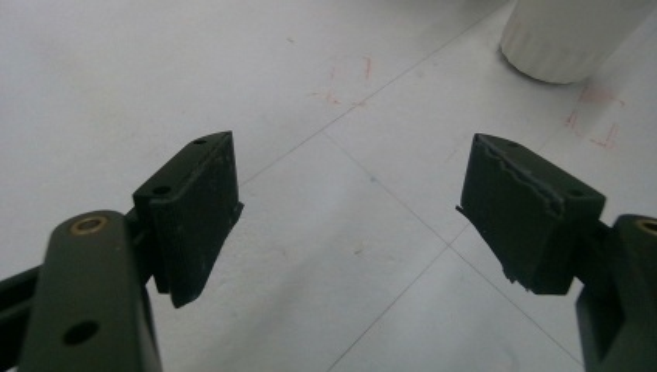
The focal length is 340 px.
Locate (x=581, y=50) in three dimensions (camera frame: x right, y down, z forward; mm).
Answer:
(141, -75, 184)

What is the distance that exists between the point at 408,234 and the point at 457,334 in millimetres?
46

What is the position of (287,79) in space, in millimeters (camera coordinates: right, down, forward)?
(-25, -66, 209)

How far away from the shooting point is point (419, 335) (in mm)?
136

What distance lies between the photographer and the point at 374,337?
13.6 cm

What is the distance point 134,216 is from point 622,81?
0.28m

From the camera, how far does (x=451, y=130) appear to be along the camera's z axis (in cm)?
19.2

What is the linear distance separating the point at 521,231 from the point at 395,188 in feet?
0.30

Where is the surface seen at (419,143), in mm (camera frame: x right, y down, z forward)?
(51, -23, 187)

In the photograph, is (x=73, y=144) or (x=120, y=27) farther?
(x=120, y=27)

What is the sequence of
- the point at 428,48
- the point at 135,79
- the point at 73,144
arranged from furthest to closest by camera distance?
1. the point at 428,48
2. the point at 135,79
3. the point at 73,144

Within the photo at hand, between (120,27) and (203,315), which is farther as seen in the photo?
(120,27)

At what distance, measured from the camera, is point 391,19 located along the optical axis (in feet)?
0.79

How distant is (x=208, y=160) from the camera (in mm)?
90

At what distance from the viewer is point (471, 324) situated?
0.14 m

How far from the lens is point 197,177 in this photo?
0.08m

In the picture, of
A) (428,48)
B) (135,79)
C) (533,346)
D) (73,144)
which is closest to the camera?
(533,346)

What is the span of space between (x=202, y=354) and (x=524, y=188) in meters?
0.13

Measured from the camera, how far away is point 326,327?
0.14 m

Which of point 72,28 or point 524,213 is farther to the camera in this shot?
point 72,28

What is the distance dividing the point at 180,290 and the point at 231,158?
0.140 ft

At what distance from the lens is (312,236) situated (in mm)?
157

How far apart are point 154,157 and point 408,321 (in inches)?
5.87
